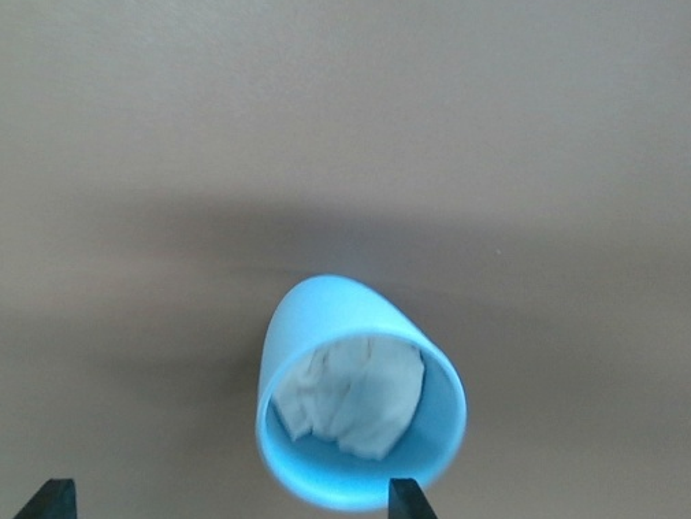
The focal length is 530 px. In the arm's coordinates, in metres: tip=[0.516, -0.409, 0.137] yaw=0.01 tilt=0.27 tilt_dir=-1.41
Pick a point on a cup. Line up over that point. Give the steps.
Cup: at (361, 393)
Where the gripper would land: (237, 308)
Error right in the image ≈ 0.059 m
Error up in the image ≈ -0.018 m
Image right, in the arm's axes = (cos(yaw), sin(yaw)) = (cos(0.01), sin(0.01)) = (1.000, 0.010)
Image up, in the arm's axes = (-sin(yaw), cos(yaw)) = (-0.010, 1.000)
Move = error right × image right + error up × image up = 0.059 × (1.000, 0.010) + (-0.018) × (-0.010, 1.000) = (0.059, -0.017) m
Target = tip + move = (0.516, -0.409) + (0.059, -0.017) = (0.575, -0.426) m
Length of the move = √(0.059² + (-0.017)²) = 0.061 m
Already lined up (within 0.02 m)? 0.061 ≥ 0.02, so no
